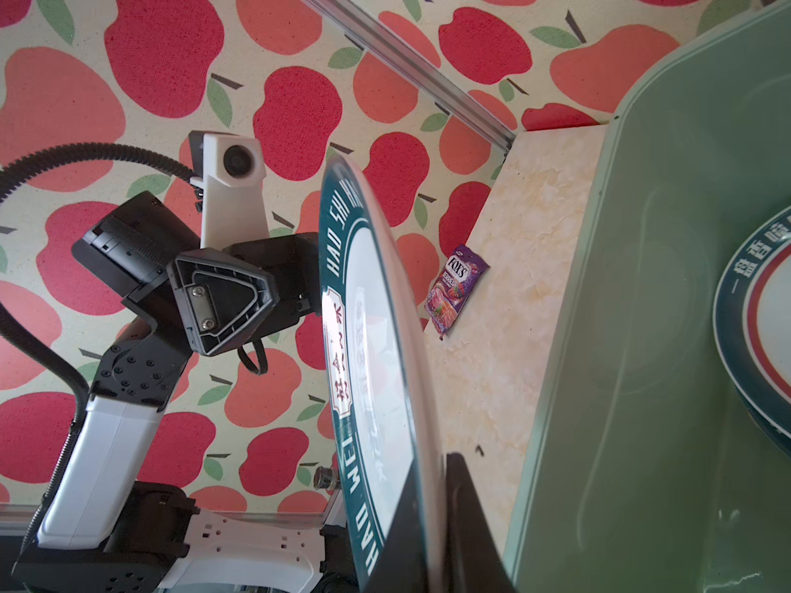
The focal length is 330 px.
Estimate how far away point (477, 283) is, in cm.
64.8
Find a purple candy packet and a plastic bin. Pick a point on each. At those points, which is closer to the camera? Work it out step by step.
Purple candy packet: at (465, 266), depth ≈ 65.9 cm
Plastic bin: at (663, 499), depth ≈ 23.8 cm
Comparison: 23.8 < 65.9
Closer to the camera: plastic bin
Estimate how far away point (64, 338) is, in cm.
57.1
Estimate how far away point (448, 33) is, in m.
0.52
